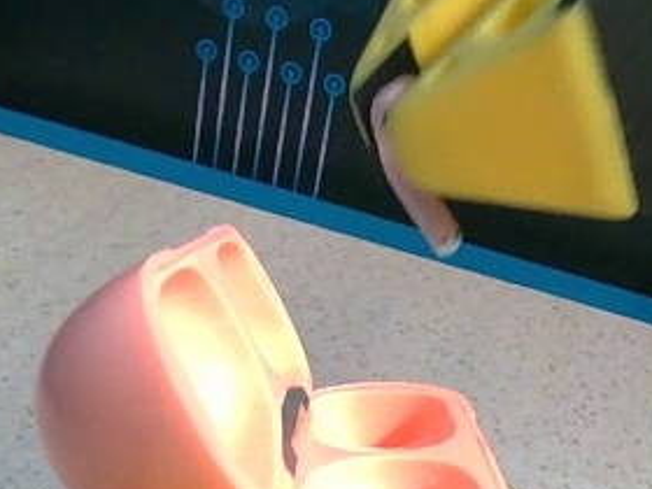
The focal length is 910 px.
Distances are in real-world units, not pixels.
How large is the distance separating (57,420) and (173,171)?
2.370ft

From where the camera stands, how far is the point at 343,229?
73.0 cm

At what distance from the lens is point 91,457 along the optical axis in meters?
0.064

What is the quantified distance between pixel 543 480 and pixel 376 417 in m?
0.397

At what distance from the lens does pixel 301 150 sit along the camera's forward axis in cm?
75.2

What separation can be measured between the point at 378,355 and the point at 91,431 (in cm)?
48.6

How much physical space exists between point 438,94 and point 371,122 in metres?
0.028

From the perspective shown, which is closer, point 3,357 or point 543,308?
point 3,357

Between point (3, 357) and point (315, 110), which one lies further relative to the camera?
point (315, 110)

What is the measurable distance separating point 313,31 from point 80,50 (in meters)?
0.210

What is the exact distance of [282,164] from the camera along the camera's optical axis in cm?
76.2

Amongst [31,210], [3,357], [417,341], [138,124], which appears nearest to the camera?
[3,357]

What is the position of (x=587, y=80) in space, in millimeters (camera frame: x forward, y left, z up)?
(132, -39, 24)

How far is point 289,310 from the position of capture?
1.872 feet

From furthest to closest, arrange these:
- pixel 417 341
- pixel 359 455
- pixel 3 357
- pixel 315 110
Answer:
pixel 315 110 > pixel 417 341 > pixel 3 357 > pixel 359 455

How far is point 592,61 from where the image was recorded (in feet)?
0.431

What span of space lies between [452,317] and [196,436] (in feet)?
1.802

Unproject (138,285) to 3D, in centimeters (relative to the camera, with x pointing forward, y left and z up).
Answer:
(6.4, 1.3, -0.3)

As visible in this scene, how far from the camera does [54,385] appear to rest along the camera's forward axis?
0.065 meters

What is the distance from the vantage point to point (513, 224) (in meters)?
0.713

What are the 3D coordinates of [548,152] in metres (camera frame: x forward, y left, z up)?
(0.141, -0.035, 0.014)

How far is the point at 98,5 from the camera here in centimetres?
76.6

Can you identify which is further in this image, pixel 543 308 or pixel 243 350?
pixel 543 308
